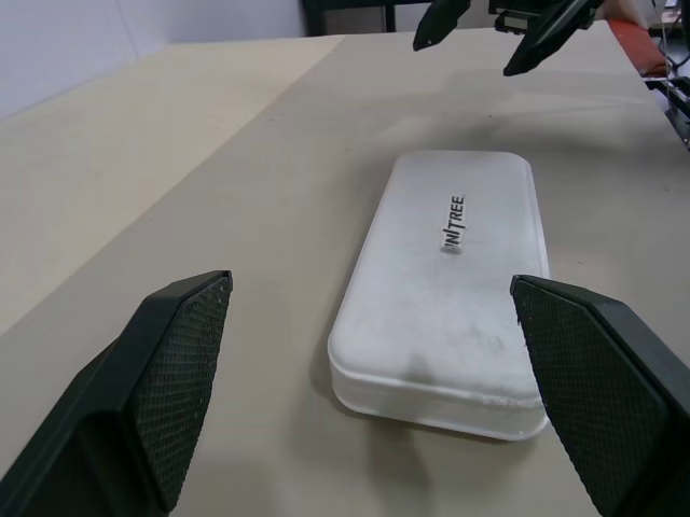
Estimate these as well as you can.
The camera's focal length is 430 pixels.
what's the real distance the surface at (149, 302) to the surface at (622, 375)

roughly 79 mm

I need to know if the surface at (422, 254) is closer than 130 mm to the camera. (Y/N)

N

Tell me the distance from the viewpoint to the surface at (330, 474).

Roughly 154 mm from the viewpoint.

